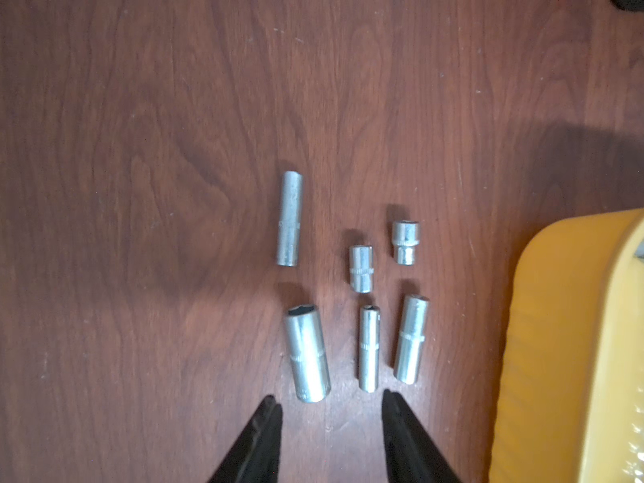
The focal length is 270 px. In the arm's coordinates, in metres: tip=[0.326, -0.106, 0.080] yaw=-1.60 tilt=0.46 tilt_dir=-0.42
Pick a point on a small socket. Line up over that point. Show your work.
Small socket: pixel (406, 230)
Going straight down, the gripper lands at: (318, 341)
Offset right in the picture ≈ 0.050 m
Offset up in the picture ≈ 0.055 m
Picture right, in the arm's axes = (cos(yaw), sin(yaw)) = (cos(-1.60), sin(-1.60)) = (-0.029, -1.000)
Picture up, in the arm's axes = (-sin(yaw), cos(yaw)) = (1.000, -0.029)
Move = offset right × picture right + offset up × picture up = 0.050 × (-0.029, -1.000) + 0.055 × (1.000, -0.029) = (0.054, -0.052) m
Goal = tip + move = (0.326, -0.106) + (0.054, -0.052) = (0.380, -0.158) m
Length of the move = √(0.054² + (-0.052)²) = 0.075 m
Already lined up (within 0.02 m)? 0.075 ≥ 0.02, so no
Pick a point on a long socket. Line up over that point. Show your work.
Long socket: pixel (288, 244)
Going straight down, the gripper lands at: (318, 341)
Offset right in the picture ≈ -0.015 m
Offset up in the picture ≈ 0.050 m
Picture right, in the arm's axes = (cos(yaw), sin(yaw)) = (cos(-1.60), sin(-1.60)) = (-0.029, -1.000)
Picture up, in the arm's axes = (-sin(yaw), cos(yaw)) = (1.000, -0.029)
Move = offset right × picture right + offset up × picture up = -0.015 × (-0.029, -1.000) + 0.050 × (1.000, -0.029) = (0.050, 0.014) m
Goal = tip + move = (0.326, -0.106) + (0.050, 0.014) = (0.376, -0.092) m
Length of the move = √(0.050² + 0.014²) = 0.052 m
Already lined up (within 0.02 m)? 0.052 ≥ 0.02, so no
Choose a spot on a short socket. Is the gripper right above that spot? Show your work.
Short socket: pixel (360, 252)
Going straight down, the gripper lands at: (318, 341)
Offset right in the picture ≈ 0.024 m
Offset up in the picture ≈ 0.045 m
Picture right, in the arm's axes = (cos(yaw), sin(yaw)) = (cos(-1.60), sin(-1.60)) = (-0.029, -1.000)
Picture up, in the arm's axes = (-sin(yaw), cos(yaw)) = (1.000, -0.029)
Move = offset right × picture right + offset up × picture up = 0.024 × (-0.029, -1.000) + 0.045 × (1.000, -0.029) = (0.044, -0.025) m
Goal = tip + move = (0.326, -0.106) + (0.044, -0.025) = (0.370, -0.131) m
Length of the move = √(0.044² + (-0.025)²) = 0.051 m
Lined up (within 0.02 m)? 0.051 ≥ 0.02, so no
